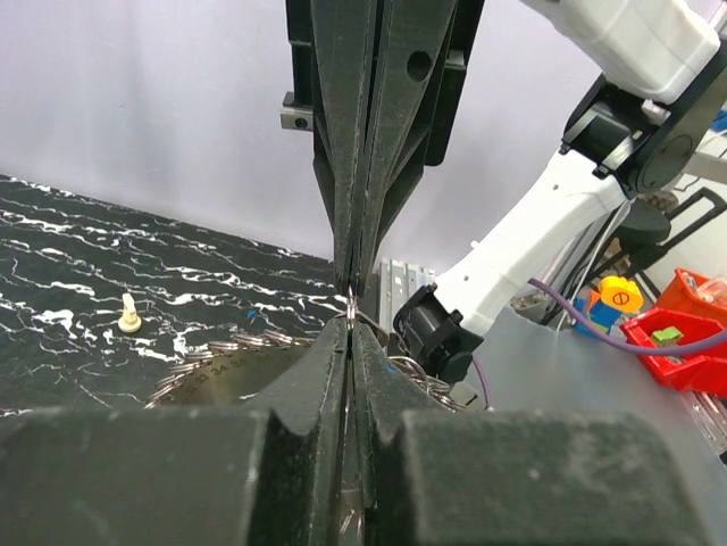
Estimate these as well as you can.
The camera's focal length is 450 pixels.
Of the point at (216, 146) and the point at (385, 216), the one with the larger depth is the point at (216, 146).
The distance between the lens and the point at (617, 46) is 12.1 inches.
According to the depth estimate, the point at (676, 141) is 14.4 inches from the camera.
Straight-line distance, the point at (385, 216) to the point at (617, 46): 9.8 inches.
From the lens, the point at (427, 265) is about 31.3 inches away.
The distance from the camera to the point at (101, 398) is 17.4 inches.
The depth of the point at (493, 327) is 28.5 inches.
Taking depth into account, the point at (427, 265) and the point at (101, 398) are 21.2 inches apart.
